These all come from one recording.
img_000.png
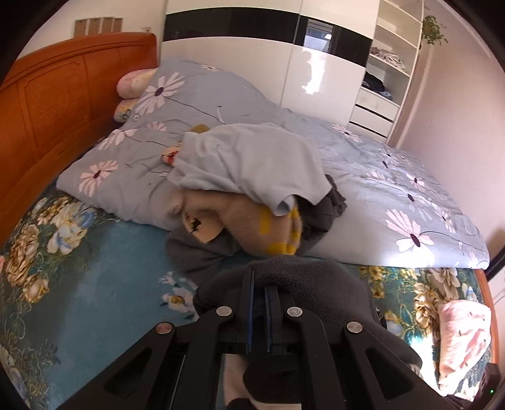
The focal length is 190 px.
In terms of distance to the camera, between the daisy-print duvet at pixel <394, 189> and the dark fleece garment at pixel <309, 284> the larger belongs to the daisy-print duvet.
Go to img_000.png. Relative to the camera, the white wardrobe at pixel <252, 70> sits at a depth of 111.0 cm.
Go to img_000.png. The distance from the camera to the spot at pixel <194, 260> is 32.7 cm.
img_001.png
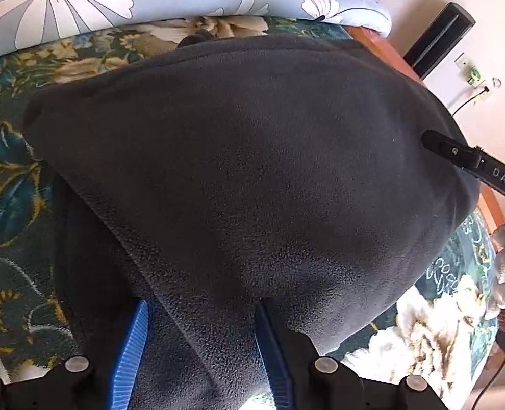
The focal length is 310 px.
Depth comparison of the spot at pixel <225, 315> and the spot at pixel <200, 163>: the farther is the spot at pixel <200, 163>.
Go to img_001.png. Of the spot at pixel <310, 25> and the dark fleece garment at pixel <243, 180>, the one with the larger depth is the spot at pixel <310, 25>.
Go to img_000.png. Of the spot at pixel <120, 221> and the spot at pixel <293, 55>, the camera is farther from the spot at pixel <293, 55>.
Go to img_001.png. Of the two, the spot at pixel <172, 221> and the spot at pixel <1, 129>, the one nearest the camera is the spot at pixel <172, 221>.
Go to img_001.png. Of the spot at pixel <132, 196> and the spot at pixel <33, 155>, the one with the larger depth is the spot at pixel <33, 155>.
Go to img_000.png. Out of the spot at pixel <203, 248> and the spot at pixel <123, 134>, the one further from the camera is the spot at pixel <123, 134>.
